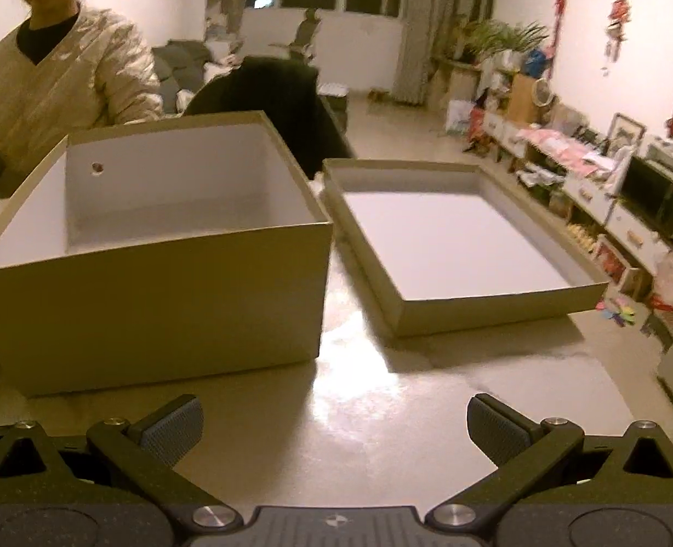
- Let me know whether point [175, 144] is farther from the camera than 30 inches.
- no
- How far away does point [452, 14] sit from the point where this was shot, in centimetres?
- 401 centimetres
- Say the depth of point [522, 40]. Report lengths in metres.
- 2.73 metres
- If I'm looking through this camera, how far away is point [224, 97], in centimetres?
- 93 centimetres
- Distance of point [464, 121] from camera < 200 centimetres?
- no
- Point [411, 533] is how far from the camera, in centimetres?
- 5 centimetres
